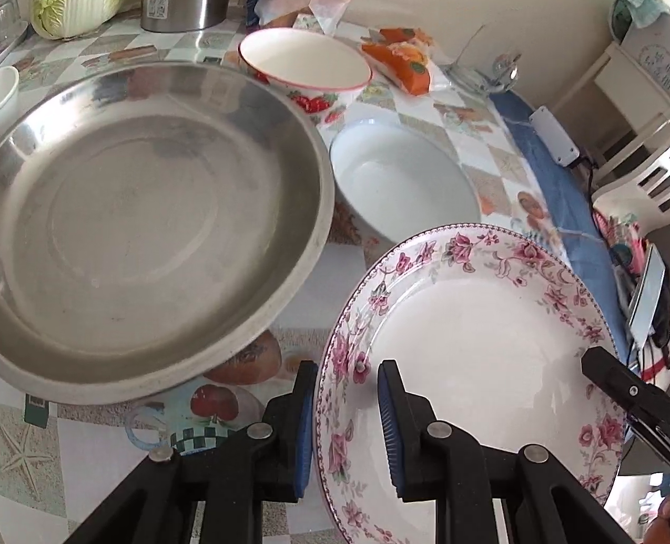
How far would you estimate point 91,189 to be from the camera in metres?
0.15

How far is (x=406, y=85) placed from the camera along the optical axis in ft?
1.08

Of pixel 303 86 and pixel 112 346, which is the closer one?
pixel 112 346

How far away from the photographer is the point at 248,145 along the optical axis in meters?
0.20

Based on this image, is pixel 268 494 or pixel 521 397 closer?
pixel 268 494

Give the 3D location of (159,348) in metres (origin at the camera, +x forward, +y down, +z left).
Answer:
(0.127, 0.033, 0.079)

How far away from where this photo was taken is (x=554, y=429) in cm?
13.4

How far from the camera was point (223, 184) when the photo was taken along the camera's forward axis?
0.591ft

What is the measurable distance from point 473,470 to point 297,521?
12.6cm

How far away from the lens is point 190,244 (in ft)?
0.52

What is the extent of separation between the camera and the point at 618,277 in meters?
0.38

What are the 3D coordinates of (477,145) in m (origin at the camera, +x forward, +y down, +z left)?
(0.350, -0.158, -0.174)

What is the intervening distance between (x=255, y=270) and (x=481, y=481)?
135 millimetres

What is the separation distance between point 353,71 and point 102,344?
275 mm

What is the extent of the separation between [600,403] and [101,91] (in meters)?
0.38

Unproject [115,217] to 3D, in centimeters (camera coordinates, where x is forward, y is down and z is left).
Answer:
(14.9, -3.2, 12.3)

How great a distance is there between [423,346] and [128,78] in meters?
0.26

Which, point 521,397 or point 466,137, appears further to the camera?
point 466,137

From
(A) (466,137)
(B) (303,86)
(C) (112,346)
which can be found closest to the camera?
(C) (112,346)

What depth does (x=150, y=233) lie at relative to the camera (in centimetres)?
15.3

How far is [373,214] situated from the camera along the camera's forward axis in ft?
0.75

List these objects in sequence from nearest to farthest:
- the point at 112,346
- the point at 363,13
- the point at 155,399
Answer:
the point at 112,346, the point at 155,399, the point at 363,13

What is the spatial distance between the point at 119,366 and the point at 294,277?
0.283 ft
